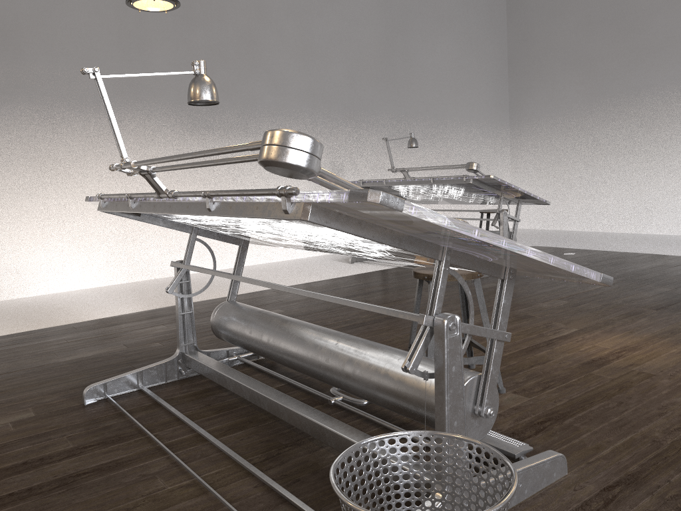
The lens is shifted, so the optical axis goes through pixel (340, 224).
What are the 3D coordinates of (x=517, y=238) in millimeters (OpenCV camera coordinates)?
(2476, 193, 8227)

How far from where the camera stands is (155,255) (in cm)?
614

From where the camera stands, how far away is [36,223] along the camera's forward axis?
5452mm

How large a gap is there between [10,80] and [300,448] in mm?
4763

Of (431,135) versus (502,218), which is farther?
(431,135)

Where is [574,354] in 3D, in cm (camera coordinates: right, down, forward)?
(118, 66, 297)

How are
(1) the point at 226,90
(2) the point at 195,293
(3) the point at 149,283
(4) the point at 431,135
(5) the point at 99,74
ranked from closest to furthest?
1. (5) the point at 99,74
2. (2) the point at 195,293
3. (3) the point at 149,283
4. (1) the point at 226,90
5. (4) the point at 431,135

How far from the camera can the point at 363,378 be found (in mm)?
1937

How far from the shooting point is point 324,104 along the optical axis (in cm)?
738

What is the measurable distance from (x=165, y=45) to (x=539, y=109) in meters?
5.78

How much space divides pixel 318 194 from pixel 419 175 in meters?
7.32

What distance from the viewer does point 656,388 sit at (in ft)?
8.09

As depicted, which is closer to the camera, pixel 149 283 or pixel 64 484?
pixel 64 484

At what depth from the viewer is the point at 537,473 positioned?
1708mm

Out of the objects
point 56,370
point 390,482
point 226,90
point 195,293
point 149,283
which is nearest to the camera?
point 390,482

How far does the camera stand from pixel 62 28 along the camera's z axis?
18.2ft

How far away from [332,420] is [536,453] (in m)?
0.68

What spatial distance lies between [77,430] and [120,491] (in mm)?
604

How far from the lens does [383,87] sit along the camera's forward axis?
797 cm

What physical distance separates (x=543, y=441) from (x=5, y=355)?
9.90ft

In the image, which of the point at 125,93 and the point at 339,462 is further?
the point at 125,93

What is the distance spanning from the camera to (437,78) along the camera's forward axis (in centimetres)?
860

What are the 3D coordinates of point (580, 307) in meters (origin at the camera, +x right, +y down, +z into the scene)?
(1.61, 0.56, 3.96)
